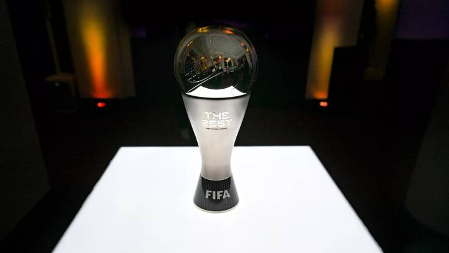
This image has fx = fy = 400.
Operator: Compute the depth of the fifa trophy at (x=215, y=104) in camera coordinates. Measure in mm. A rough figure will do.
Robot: around 628 millimetres
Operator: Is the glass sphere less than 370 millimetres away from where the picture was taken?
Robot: no
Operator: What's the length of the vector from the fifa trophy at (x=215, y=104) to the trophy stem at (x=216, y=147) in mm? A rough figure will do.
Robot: around 86 millimetres
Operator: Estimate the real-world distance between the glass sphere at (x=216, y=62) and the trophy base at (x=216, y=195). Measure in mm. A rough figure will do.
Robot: around 234 millimetres
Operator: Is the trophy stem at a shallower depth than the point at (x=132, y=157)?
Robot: yes
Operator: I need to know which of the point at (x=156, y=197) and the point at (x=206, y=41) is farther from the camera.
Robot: the point at (x=156, y=197)
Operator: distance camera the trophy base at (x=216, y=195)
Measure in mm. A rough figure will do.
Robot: around 708 millimetres
